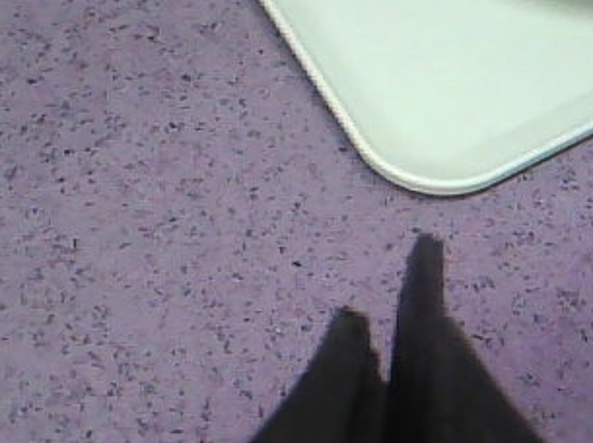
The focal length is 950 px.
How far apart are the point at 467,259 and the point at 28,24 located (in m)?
0.18

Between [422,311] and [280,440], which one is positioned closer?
[280,440]

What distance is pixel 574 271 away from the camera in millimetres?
311

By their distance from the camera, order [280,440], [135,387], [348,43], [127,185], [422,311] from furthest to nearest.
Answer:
[348,43] > [127,185] > [135,387] > [422,311] > [280,440]

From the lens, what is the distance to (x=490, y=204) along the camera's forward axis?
0.32 metres

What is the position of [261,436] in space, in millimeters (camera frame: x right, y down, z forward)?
(-3, 19, 87)

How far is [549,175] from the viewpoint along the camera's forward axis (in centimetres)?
32.8

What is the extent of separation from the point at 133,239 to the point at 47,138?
0.05 m

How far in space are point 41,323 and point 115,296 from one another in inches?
0.90

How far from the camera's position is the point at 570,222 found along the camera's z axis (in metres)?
0.32

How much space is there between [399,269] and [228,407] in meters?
0.07

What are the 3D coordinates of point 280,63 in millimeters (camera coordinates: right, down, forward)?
(-6, -59, 355)

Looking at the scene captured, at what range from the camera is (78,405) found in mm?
297

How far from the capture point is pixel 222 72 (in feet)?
1.16

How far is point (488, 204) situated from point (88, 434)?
146mm

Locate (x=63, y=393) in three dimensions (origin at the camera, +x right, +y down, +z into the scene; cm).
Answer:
(-6.9, 5.1, 29.9)

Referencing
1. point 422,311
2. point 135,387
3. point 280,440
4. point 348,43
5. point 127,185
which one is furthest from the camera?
point 348,43

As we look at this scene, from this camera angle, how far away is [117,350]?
0.30m

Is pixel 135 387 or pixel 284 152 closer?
pixel 135 387

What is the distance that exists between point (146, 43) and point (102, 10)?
0.078 feet

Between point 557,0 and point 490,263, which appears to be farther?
point 557,0

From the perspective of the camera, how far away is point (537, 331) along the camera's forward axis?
0.30 m

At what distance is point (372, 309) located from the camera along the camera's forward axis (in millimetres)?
308
